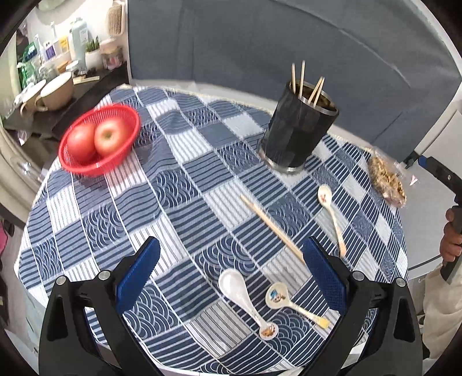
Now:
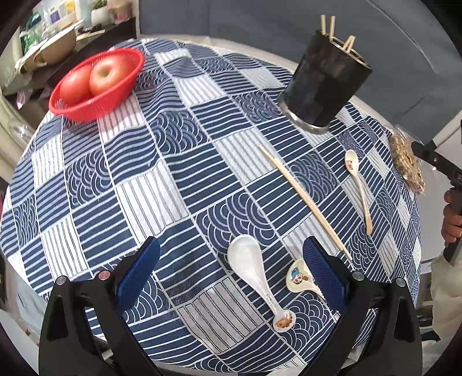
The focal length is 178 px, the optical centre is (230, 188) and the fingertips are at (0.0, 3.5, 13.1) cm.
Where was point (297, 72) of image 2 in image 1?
[272, 123]
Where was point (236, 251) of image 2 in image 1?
[225, 280]
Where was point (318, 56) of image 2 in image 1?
[288, 110]
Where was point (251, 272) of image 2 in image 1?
[238, 295]
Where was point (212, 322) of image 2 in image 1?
[211, 333]
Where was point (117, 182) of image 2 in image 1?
[130, 232]
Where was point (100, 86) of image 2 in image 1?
[105, 148]
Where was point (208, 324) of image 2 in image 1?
[209, 335]
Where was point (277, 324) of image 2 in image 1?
[263, 334]
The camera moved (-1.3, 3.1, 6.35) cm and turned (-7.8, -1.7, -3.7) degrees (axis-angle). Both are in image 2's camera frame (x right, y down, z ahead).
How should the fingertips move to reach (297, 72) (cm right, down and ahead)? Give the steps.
In image 1: (272, 123)
Lens distortion: too large to triangulate
Depth ≈ 22.9 cm
Right of the camera ≈ 11.0 cm
Down from the camera ≈ -18.7 cm
Offset = (right, down, depth) - fingertips = (11.0, -18.7, 22.9) - (0.0, 3.5, 13.1) = (11.0, -22.2, 9.8) cm
Would closing now pinch that exact spot? no
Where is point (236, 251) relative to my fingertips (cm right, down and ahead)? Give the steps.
In image 1: (225, 280)
Lens distortion: too large to triangulate
Depth ≈ 16.1 cm
Right of the camera ≈ 0.6 cm
Down from the camera ≈ 6.0 cm
Offset = (right, down, depth) - fingertips = (0.6, 6.0, 16.1) - (0.0, 3.5, 13.1) = (0.6, 2.5, 3.0) cm
Would closing now pinch that exact spot? no
